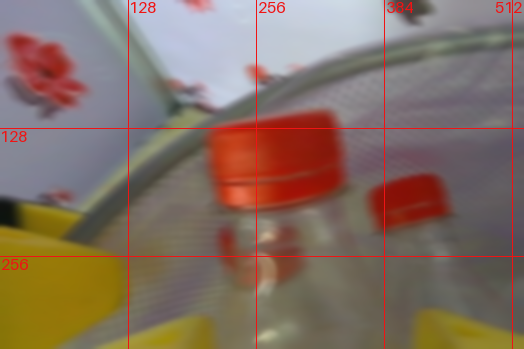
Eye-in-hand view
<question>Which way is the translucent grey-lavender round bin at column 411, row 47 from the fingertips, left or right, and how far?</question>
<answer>0.032 m to the right</answer>
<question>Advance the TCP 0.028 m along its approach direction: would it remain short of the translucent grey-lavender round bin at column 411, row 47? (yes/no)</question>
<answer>yes</answer>
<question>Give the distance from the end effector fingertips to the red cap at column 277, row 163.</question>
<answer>about 0.041 m</answer>
